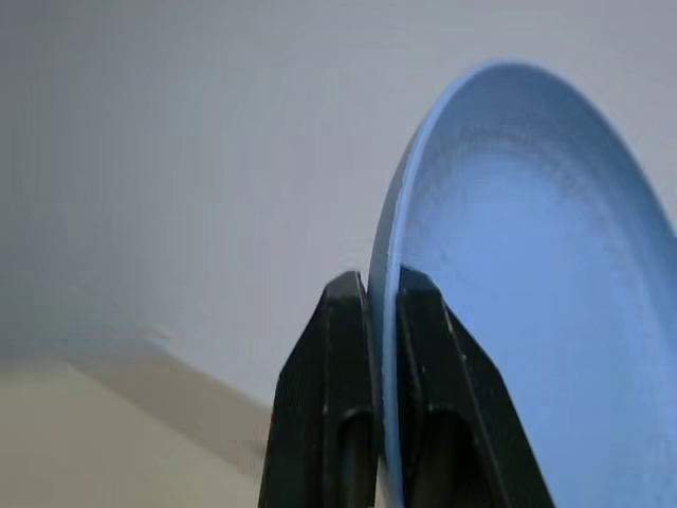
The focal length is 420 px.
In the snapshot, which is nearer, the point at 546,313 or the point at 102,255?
the point at 546,313

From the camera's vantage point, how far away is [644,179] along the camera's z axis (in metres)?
0.185

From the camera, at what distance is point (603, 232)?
7.20 inches

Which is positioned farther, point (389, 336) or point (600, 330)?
point (600, 330)

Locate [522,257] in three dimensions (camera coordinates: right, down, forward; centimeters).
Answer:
(6.8, 0.1, 14.9)

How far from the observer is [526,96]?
0.465ft

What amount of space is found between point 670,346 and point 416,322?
17.9cm

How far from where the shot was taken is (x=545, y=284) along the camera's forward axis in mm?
157

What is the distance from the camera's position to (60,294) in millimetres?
877

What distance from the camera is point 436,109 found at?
0.335 feet

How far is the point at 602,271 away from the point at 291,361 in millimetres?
169

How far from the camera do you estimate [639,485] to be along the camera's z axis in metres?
0.155

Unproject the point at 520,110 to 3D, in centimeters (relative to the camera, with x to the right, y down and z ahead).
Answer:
(6.5, -5.0, 14.4)

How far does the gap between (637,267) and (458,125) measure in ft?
0.414

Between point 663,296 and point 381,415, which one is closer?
point 381,415

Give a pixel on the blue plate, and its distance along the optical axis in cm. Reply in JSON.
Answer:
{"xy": [528, 307], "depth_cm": 14.8}

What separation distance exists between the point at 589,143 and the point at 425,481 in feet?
0.533

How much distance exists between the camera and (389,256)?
0.077m
